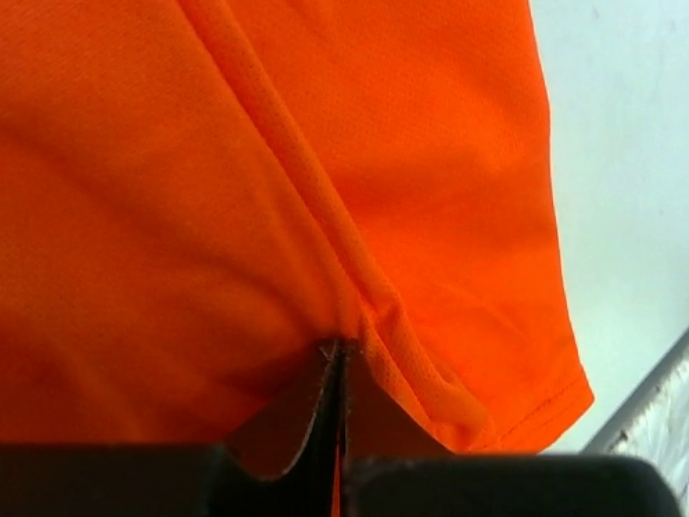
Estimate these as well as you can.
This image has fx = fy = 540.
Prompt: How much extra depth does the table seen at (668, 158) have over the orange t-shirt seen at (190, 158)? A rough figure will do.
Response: 5 inches

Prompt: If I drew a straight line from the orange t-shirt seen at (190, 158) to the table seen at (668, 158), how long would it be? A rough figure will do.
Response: 9 inches

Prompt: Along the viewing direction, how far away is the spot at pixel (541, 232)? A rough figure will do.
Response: 7 inches

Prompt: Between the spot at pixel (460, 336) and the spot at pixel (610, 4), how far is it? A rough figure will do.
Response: 5 inches

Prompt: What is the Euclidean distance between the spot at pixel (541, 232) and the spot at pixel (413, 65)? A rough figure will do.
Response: 3 inches

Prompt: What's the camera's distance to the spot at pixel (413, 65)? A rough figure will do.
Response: 5 inches

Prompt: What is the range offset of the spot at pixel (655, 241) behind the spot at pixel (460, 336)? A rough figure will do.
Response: 4 inches

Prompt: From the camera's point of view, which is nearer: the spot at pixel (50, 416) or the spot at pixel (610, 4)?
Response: the spot at pixel (50, 416)

